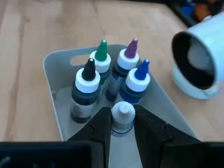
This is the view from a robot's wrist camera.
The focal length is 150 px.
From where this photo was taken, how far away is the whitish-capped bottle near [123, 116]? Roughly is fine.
Somewhere near 9 centimeters.

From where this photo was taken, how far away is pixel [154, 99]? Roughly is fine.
Somewhere near 21 centimeters.

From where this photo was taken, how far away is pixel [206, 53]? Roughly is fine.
Somewhere near 25 centimeters.

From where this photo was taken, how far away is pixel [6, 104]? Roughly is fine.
Somewhere near 22 centimeters.

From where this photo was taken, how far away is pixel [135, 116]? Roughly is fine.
Somewhere near 9 centimeters.

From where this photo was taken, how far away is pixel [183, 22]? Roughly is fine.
Somewhere near 52 centimeters.

